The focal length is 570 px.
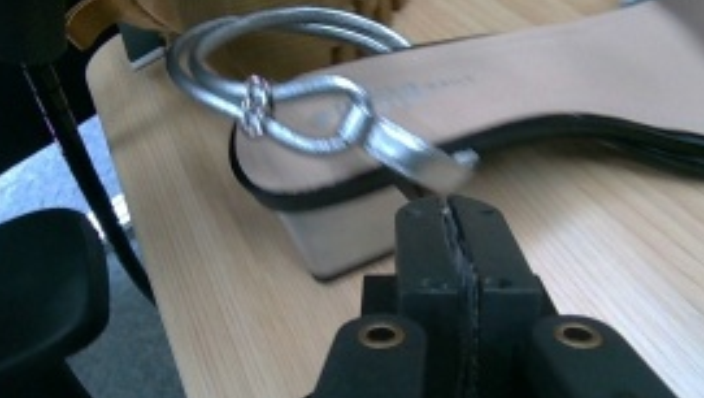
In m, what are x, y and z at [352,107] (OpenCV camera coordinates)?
(0.000, -0.023, 0.146)

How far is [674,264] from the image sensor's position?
0.169 metres

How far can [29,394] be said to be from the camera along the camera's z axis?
0.339m

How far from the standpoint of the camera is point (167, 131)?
0.927 ft

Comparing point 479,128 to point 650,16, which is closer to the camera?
point 479,128

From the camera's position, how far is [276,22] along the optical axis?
0.205 metres

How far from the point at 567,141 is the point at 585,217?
0.110ft

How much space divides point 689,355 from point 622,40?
0.115 m

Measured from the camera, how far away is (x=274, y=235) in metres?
0.226

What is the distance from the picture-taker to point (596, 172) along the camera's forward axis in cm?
19.5

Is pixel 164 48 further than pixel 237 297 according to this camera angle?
Yes

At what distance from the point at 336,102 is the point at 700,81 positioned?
12.7cm

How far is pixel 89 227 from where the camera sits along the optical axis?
0.310 meters

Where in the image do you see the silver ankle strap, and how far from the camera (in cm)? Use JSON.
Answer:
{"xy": [367, 133], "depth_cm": 14.6}

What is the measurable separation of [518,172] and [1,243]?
258mm

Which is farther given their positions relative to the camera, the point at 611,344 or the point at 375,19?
the point at 375,19

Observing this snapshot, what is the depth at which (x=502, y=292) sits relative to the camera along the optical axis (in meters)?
0.074

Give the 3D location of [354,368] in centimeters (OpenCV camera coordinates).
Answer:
(0.0, 1.9, 6.4)
